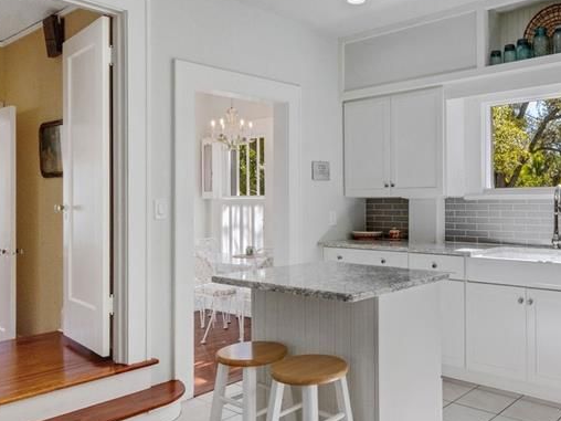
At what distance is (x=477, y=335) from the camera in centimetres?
341

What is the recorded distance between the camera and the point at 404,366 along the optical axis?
2272 mm

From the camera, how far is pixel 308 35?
4.40m

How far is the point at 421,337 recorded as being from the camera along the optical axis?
237cm

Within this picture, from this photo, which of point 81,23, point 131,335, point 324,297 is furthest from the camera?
point 81,23

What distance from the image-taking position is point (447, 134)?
394 centimetres

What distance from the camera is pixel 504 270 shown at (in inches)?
128

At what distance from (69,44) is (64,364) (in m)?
2.03

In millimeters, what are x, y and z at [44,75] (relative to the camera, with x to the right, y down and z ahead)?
(-1766, -1041, 4598)

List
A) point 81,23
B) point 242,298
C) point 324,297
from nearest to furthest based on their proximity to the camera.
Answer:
1. point 324,297
2. point 81,23
3. point 242,298

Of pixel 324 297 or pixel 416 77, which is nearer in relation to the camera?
pixel 324 297

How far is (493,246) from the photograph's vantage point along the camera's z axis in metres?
3.80

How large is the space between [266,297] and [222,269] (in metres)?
3.31

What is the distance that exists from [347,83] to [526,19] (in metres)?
1.53

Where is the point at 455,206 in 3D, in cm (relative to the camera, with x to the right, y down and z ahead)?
(140, -4, 423)

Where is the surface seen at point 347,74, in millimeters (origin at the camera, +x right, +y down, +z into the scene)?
(577, -1142, 4590)

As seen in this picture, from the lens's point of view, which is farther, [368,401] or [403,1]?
[403,1]

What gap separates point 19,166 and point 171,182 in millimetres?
2020

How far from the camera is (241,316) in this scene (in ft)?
17.3

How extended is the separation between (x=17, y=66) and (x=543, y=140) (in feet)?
14.1

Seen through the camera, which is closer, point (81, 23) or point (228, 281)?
point (228, 281)

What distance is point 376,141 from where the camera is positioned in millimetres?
4383

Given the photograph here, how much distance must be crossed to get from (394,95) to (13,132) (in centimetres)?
299
